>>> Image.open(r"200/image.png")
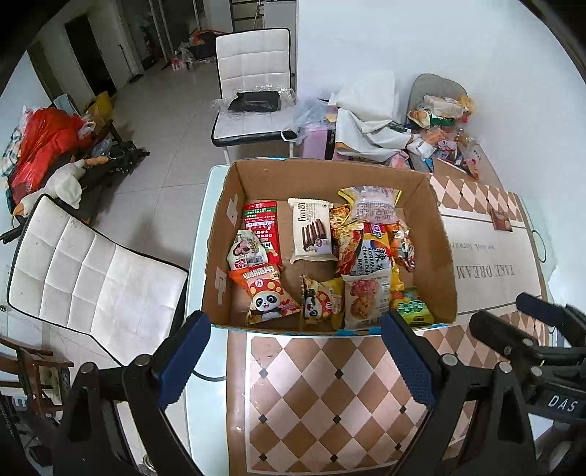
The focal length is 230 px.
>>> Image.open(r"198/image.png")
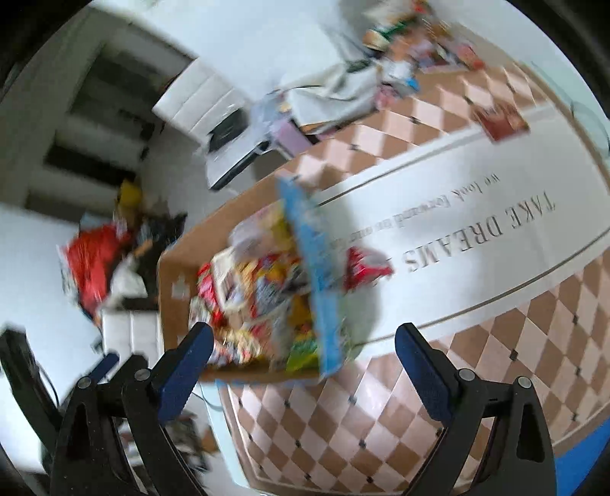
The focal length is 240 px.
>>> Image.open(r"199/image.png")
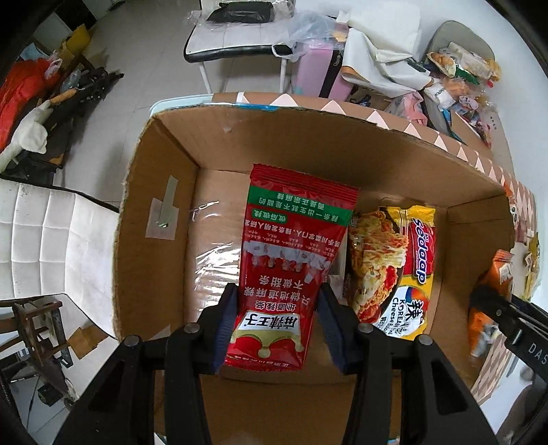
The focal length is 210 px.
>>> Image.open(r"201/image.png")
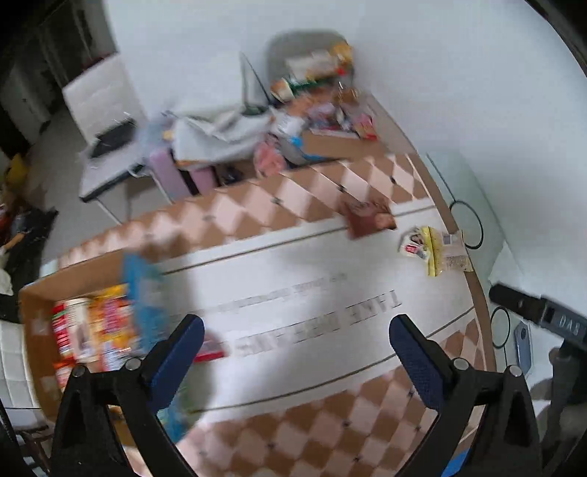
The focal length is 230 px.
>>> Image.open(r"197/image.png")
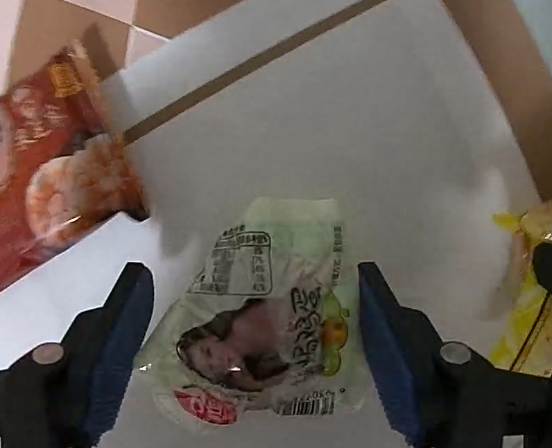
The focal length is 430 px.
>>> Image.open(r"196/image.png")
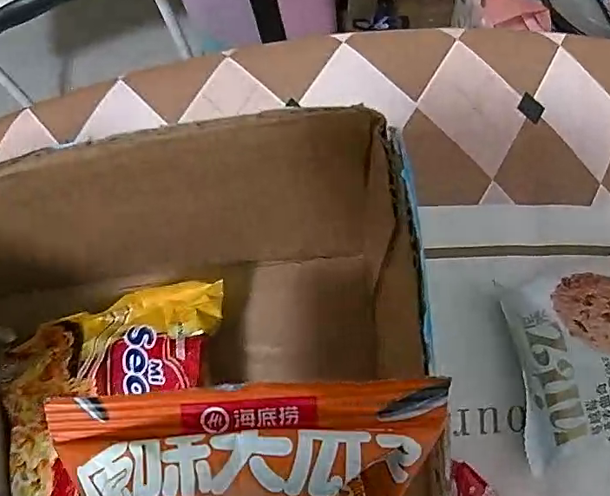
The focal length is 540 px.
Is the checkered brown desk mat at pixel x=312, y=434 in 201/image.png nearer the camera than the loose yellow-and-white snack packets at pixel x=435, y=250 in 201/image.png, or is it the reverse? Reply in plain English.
From the camera's viewpoint, the closer of the checkered brown desk mat at pixel x=312, y=434 in 201/image.png and the loose yellow-and-white snack packets at pixel x=435, y=250 in 201/image.png is the checkered brown desk mat.
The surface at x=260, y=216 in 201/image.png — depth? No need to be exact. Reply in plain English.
Seen from the camera, the surface at x=260, y=216 in 201/image.png lies at a depth of 36 cm.
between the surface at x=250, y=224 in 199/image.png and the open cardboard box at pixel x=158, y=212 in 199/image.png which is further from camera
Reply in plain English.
Of the pair the surface at x=250, y=224 in 199/image.png and the open cardboard box at pixel x=158, y=212 in 199/image.png, the one farther out is the open cardboard box at pixel x=158, y=212 in 199/image.png.
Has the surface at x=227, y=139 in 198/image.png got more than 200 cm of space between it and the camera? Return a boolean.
false
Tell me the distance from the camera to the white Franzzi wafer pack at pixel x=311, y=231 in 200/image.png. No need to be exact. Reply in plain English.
The camera is separated from the white Franzzi wafer pack at pixel x=311, y=231 in 200/image.png by 36 cm.
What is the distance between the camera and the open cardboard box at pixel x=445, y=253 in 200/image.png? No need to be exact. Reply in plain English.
The open cardboard box at pixel x=445, y=253 in 200/image.png lies at roughly 28 cm from the camera.
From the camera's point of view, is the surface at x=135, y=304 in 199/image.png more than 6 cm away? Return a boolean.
true
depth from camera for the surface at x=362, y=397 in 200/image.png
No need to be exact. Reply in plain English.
The distance from the camera to the surface at x=362, y=397 in 200/image.png is 29 cm.
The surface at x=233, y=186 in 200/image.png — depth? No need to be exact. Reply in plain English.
The depth of the surface at x=233, y=186 in 200/image.png is 34 cm.
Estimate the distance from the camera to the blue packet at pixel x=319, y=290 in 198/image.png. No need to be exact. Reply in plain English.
The z-distance from the camera to the blue packet at pixel x=319, y=290 in 198/image.png is 24 cm.
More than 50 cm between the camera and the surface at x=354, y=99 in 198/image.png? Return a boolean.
true
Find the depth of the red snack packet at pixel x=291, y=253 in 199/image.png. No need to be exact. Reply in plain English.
In camera coordinates, the red snack packet at pixel x=291, y=253 in 199/image.png has a depth of 11 cm.
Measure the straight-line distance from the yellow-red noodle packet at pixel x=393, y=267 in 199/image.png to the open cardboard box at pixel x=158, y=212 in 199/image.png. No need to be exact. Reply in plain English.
The yellow-red noodle packet at pixel x=393, y=267 in 199/image.png and the open cardboard box at pixel x=158, y=212 in 199/image.png sit about 20 cm from each other.
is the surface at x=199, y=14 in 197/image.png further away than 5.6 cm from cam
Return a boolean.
true
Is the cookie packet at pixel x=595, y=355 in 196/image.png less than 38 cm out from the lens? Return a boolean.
true
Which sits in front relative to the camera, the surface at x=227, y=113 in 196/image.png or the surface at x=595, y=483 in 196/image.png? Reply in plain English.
Of the surface at x=227, y=113 in 196/image.png and the surface at x=595, y=483 in 196/image.png, the shallower in depth is the surface at x=595, y=483 in 196/image.png.
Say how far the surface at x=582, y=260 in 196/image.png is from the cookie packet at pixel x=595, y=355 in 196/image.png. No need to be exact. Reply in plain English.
The direct distance between the surface at x=582, y=260 in 196/image.png and the cookie packet at pixel x=595, y=355 in 196/image.png works out to 5 cm.
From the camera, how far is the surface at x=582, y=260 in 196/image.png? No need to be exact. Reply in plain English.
The camera's distance to the surface at x=582, y=260 in 196/image.png comes out to 22 cm.
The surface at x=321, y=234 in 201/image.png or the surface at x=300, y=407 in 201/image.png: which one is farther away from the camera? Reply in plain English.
When the surface at x=321, y=234 in 201/image.png and the surface at x=300, y=407 in 201/image.png are compared by camera distance, the farther is the surface at x=321, y=234 in 201/image.png.
